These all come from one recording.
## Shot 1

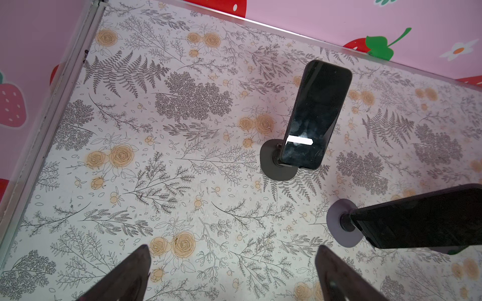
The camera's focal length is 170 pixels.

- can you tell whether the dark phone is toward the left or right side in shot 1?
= right
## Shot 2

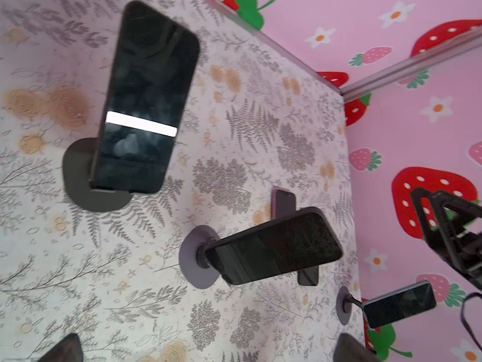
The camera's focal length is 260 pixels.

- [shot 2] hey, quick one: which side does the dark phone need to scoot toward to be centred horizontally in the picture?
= left
